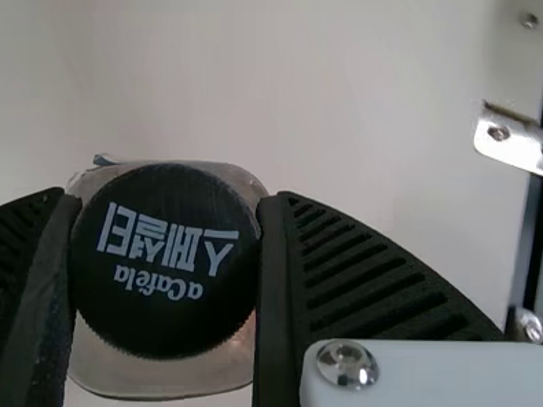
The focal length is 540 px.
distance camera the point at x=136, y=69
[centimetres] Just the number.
33.7
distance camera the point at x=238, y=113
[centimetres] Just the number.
34.4
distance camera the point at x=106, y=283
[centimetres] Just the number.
10.4
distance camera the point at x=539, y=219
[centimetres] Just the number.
36.7
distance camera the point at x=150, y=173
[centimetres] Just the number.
11.0
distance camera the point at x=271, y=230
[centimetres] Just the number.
11.2
